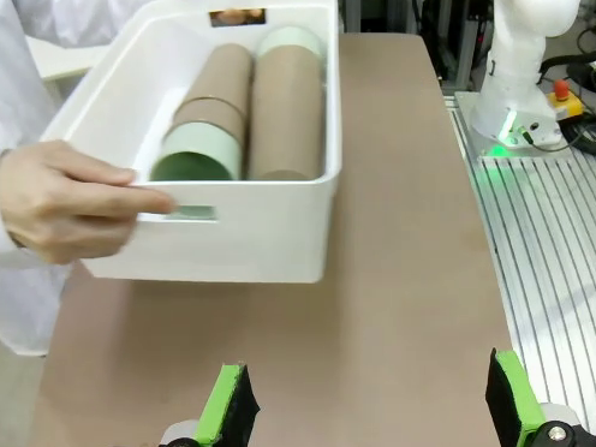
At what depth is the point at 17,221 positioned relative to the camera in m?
0.252

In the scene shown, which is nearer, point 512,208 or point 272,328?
point 272,328

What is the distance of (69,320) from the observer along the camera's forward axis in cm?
54.0

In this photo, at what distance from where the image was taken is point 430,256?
560mm

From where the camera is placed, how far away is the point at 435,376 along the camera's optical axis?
45.7cm

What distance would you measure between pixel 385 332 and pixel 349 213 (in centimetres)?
18.9

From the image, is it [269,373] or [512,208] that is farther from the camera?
[512,208]

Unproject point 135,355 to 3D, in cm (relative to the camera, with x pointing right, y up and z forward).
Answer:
(-20.5, -16.2, 50.2)

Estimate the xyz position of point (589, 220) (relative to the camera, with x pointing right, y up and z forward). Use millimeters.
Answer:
(587, 10, 744)

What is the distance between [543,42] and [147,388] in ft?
2.994

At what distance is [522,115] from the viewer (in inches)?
32.88

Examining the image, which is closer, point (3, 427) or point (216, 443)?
point (216, 443)

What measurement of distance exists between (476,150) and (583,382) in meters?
0.532

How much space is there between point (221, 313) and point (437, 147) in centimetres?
43.7

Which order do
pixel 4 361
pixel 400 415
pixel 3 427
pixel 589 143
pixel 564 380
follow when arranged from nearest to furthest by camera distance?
pixel 400 415 < pixel 564 380 < pixel 589 143 < pixel 3 427 < pixel 4 361

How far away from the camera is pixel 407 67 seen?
33.62 inches

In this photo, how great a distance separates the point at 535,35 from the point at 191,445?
2.889 feet

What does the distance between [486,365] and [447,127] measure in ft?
1.418

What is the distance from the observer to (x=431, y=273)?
1.785 ft

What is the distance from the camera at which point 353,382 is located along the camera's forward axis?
0.462m

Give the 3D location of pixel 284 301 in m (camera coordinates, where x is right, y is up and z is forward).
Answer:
(-0.018, -0.096, 0.537)

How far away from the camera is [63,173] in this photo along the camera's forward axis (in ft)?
0.867

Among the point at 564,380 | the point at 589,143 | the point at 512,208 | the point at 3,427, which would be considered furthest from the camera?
the point at 3,427
